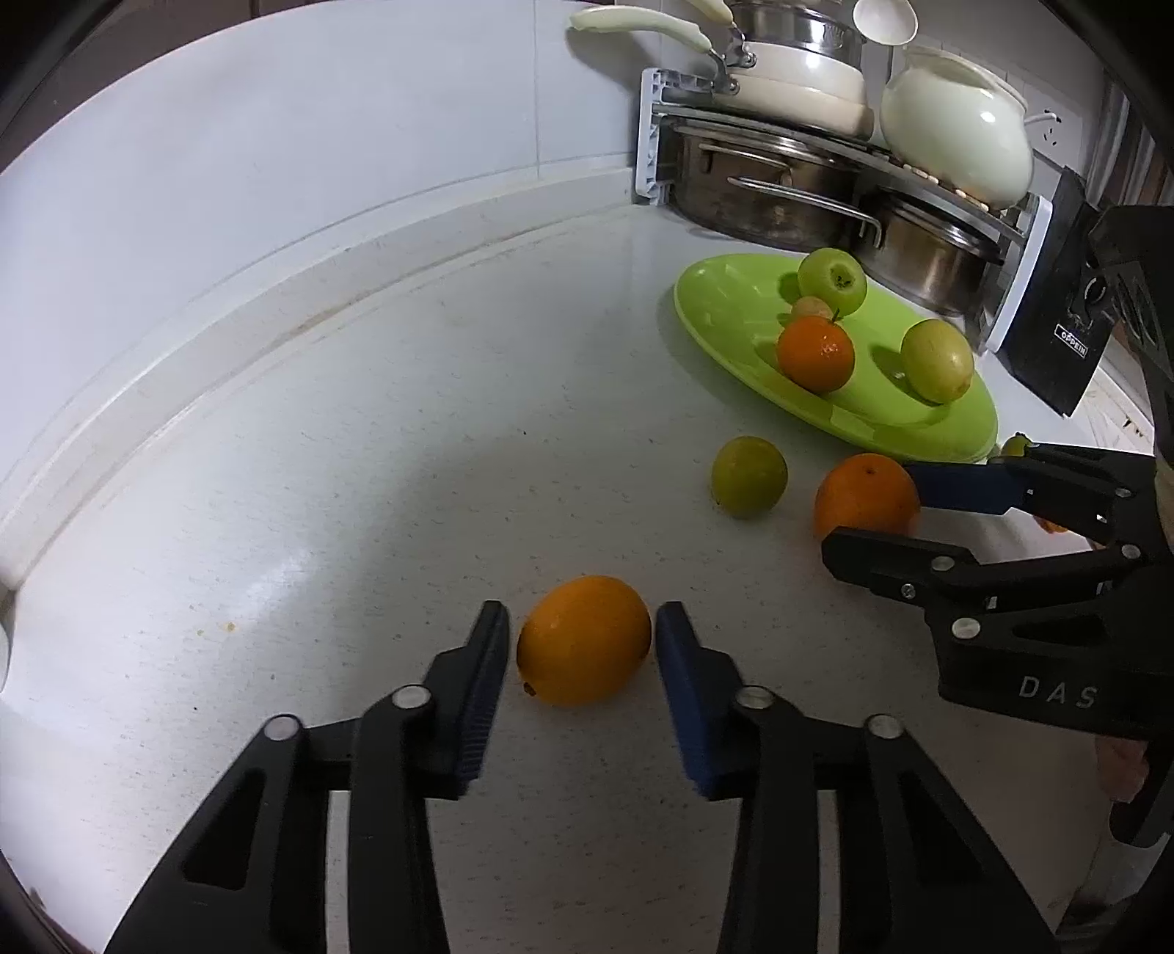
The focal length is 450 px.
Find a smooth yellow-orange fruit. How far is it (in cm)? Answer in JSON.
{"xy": [585, 641], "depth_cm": 10.3}
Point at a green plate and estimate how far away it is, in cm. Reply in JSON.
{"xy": [731, 299], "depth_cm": 25.6}
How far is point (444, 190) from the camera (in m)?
0.29
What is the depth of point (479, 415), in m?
0.20
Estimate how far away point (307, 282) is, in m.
0.24
